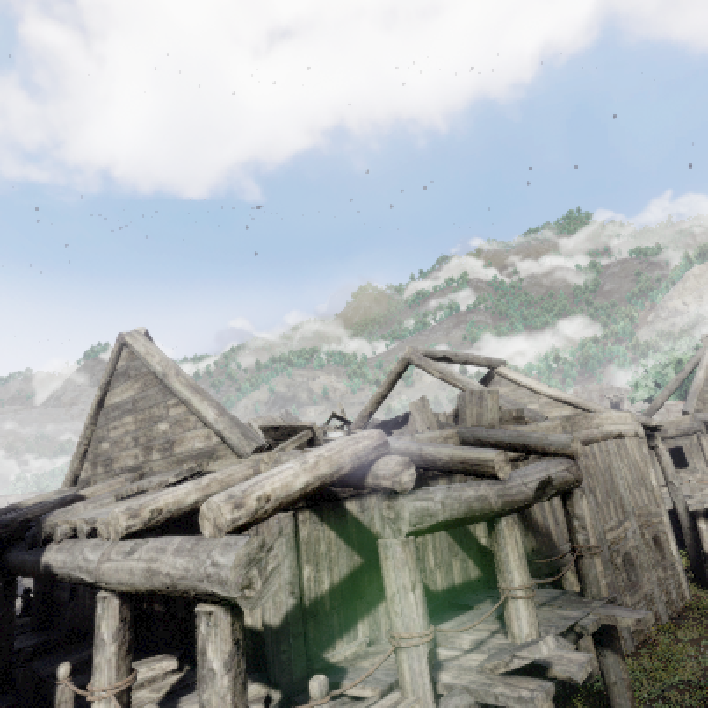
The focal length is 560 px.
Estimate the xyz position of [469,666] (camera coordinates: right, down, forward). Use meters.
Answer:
(1.46, 3.94, 6.95)

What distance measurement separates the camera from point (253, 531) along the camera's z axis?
8.33 meters

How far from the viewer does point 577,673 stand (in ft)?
21.8

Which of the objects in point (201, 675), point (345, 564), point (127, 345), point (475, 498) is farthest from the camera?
point (127, 345)

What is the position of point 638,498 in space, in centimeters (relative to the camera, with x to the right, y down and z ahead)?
(854, 437, 1653)

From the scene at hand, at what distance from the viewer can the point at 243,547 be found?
16.0 ft

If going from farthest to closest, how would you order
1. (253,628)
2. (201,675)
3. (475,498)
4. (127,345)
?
(127,345) → (253,628) → (475,498) → (201,675)

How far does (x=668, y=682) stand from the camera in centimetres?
1158

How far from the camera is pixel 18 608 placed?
28710mm

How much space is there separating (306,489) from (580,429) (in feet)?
37.5

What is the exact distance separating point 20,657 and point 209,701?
5.41 m

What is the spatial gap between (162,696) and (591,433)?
40.3 feet

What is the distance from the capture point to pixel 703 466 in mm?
22402

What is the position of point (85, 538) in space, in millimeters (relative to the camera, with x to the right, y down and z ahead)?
(-3591, 2501, 7608)

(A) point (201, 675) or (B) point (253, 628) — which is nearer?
(A) point (201, 675)

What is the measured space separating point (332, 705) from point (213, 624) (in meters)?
1.50

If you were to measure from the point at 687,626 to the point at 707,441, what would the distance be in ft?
32.7

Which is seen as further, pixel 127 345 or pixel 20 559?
pixel 127 345

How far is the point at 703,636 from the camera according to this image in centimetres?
1405

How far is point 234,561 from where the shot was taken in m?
4.79

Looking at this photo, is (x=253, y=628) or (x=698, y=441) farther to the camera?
(x=698, y=441)

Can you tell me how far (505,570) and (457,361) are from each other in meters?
12.7

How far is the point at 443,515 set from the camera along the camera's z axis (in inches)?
275
